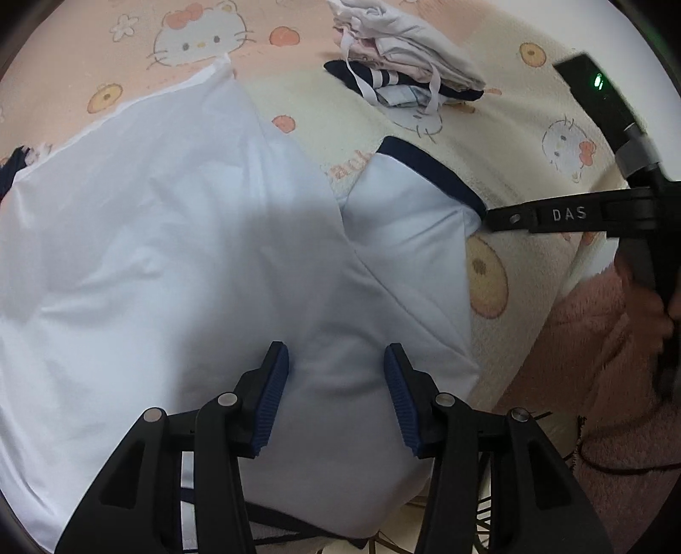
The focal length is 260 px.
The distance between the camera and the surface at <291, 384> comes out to 12 cm.
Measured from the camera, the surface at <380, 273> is 15 cm away.
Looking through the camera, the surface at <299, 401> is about 12 cm away.
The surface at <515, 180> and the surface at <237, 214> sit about 29 cm from each other.
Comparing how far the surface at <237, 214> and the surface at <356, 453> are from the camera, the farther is the surface at <237, 214>.
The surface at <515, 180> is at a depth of 23 cm.
